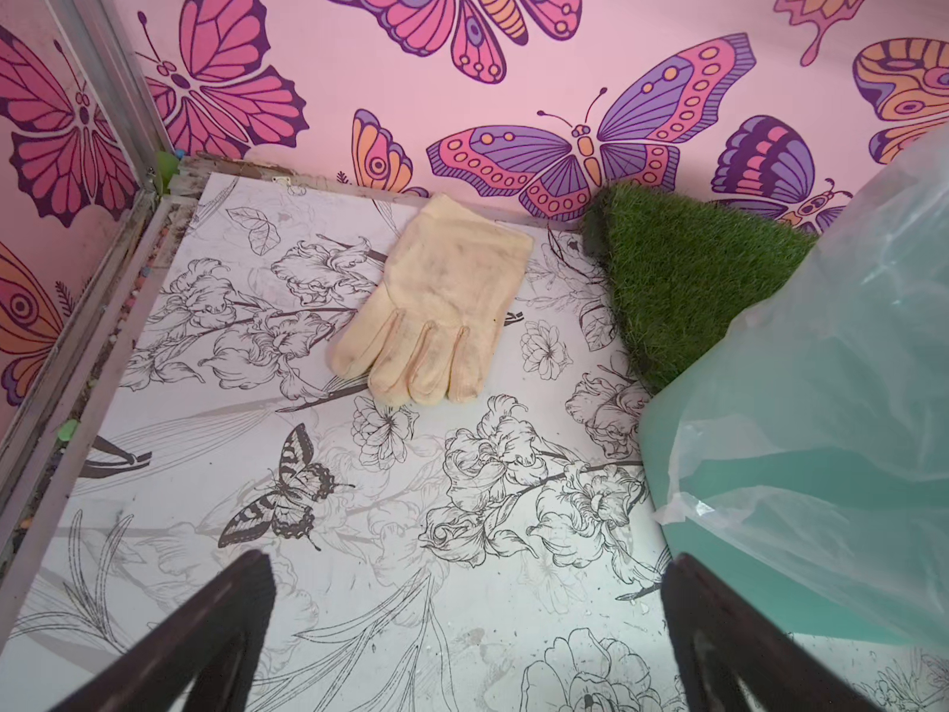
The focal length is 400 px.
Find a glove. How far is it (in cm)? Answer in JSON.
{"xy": [438, 301], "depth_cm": 39.6}
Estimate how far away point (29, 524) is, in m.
0.263
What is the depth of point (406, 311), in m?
0.383
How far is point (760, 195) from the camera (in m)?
0.518
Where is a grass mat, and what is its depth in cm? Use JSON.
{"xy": [683, 278], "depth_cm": 45.9}
